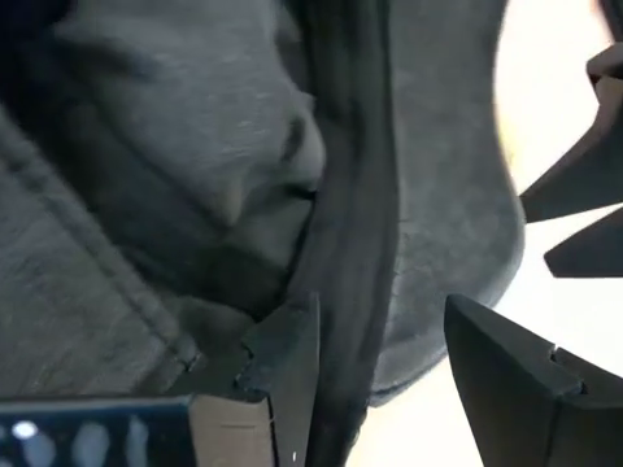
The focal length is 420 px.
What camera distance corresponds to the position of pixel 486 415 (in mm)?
79

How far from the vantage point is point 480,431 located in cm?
8.1

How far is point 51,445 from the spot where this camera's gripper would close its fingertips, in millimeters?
82

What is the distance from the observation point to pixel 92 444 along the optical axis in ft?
0.125

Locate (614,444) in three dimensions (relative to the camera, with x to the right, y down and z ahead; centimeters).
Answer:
(3.6, 2.5, 4.6)

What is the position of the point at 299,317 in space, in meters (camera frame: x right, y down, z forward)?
(-0.002, 0.017, 0.088)

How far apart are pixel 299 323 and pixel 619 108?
18.8 cm

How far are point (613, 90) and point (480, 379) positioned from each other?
0.587 feet

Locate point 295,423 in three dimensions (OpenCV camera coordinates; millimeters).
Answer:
(-3, 35, 77)

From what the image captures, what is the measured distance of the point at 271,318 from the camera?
0.088 metres

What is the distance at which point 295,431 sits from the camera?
7.8 centimetres

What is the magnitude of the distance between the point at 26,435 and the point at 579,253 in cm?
18.3

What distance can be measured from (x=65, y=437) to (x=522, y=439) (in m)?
0.065

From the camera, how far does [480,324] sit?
0.271 ft

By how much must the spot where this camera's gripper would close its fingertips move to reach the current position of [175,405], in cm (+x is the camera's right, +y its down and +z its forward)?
(-3.1, -0.5, -7.1)

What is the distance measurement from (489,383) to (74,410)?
2.72 inches

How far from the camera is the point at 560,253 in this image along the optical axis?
16.8 cm

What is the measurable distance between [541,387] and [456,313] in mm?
33

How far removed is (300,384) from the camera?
0.259 ft

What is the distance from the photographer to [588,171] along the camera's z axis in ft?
0.642
